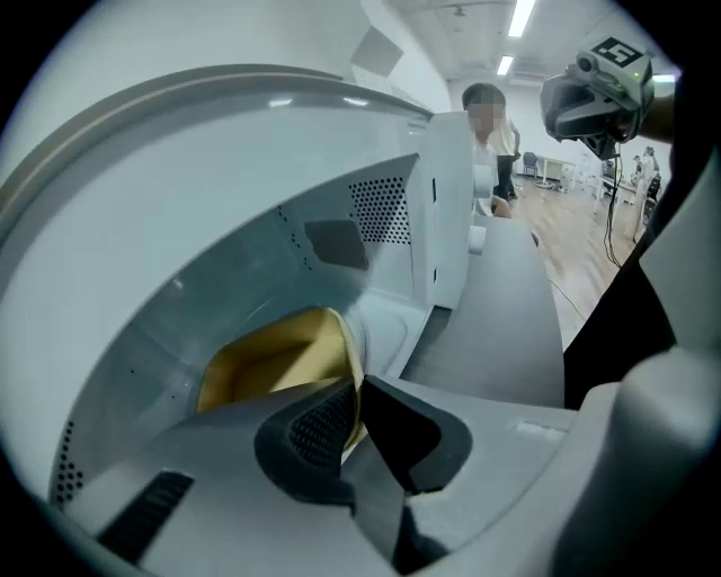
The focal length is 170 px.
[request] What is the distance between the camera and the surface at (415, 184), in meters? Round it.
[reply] 0.12 m.
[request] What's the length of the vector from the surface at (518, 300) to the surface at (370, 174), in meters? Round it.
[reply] 0.30 m.
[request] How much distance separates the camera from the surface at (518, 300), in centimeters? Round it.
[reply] 22 cm.
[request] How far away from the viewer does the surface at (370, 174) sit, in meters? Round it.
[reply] 0.13 m.
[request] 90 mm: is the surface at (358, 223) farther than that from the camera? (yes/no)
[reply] Yes.
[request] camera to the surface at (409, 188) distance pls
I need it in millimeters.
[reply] 122 mm.
